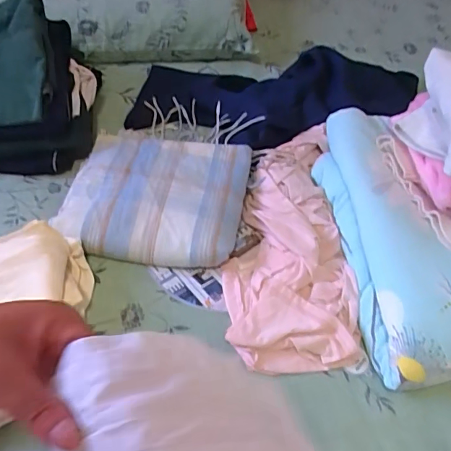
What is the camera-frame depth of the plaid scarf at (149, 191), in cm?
75.1
